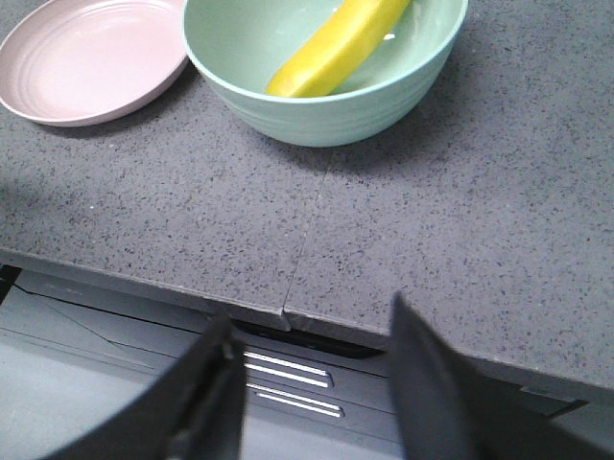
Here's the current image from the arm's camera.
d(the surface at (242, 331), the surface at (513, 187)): 9 inches
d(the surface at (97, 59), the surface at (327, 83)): 10 inches
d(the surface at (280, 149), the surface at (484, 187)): 6 inches
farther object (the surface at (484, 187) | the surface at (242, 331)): the surface at (242, 331)
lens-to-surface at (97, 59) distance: 18 inches
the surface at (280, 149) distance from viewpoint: 15 inches
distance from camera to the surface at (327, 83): 14 inches
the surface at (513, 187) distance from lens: 13 inches
